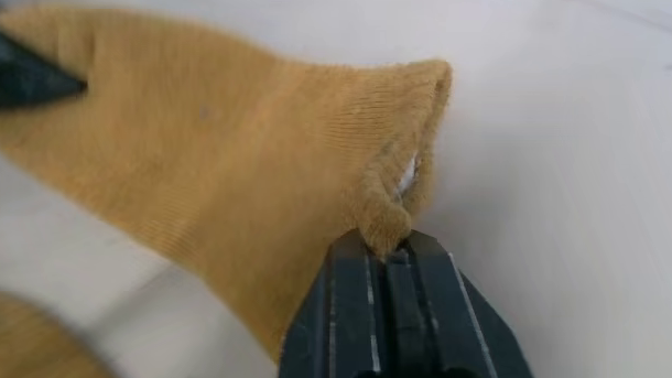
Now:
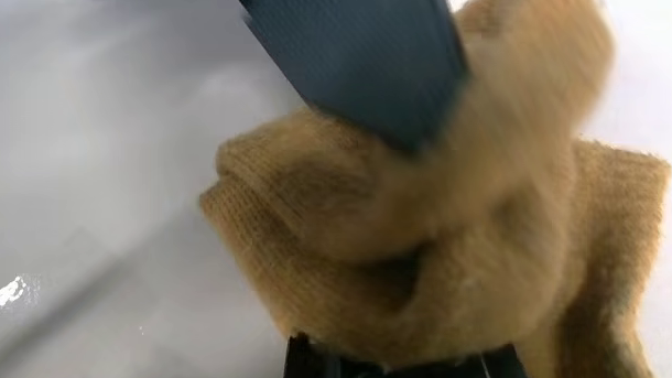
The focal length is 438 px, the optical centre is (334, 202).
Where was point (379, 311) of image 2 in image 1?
moved
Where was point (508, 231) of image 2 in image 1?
moved
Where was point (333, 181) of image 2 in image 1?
moved
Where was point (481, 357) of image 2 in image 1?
moved
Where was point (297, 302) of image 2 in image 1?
moved
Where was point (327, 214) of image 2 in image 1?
moved
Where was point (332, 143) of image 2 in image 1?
moved
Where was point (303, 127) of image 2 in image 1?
moved
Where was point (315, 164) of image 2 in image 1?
moved
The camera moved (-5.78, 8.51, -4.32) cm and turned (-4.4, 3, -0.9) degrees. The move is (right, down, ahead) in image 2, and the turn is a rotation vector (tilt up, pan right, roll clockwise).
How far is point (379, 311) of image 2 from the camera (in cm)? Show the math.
In image 1: it moved, so can't triangulate
Estimated depth ≈ 6.3 cm
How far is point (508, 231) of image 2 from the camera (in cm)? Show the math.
In image 1: it moved, so can't triangulate
Estimated depth ≈ 6.1 cm
